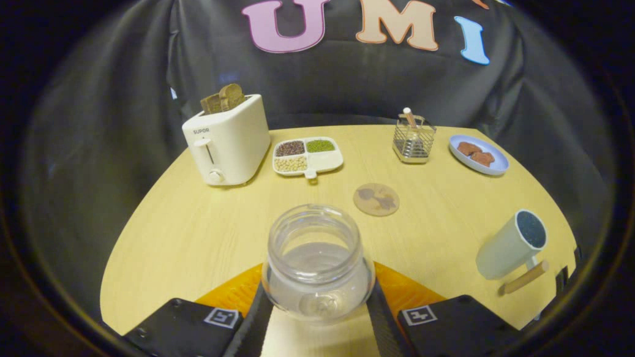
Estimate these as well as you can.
<question>What distance is pixel (x=245, y=316) from the camera at?
a) 70 millimetres
b) 45 millimetres</question>
<answer>a) 70 millimetres</answer>
<question>What distance is pixel (x=396, y=266) from the camera at?
a) 391 millimetres
b) 233 millimetres
c) 657 millimetres</question>
<answer>b) 233 millimetres</answer>
<question>What distance is pixel (x=228, y=220) from the camera at?
a) 316 millimetres
b) 41 millimetres
c) 160 millimetres
d) 81 millimetres</question>
<answer>a) 316 millimetres</answer>
<question>What distance is pixel (x=389, y=218) from the camera at?
a) 178 millimetres
b) 306 millimetres
c) 527 millimetres
d) 103 millimetres</question>
<answer>b) 306 millimetres</answer>
<question>What distance is pixel (x=256, y=119) from the camera at?
a) 200 millimetres
b) 402 millimetres
c) 283 millimetres
d) 141 millimetres</question>
<answer>b) 402 millimetres</answer>
<question>What distance is pixel (x=183, y=269) from the camera at?
a) 229 millimetres
b) 369 millimetres</question>
<answer>a) 229 millimetres</answer>
<question>From the camera, how far is pixel (x=201, y=95)?
a) 138 millimetres
b) 583 millimetres
c) 223 millimetres
d) 361 millimetres</question>
<answer>b) 583 millimetres</answer>
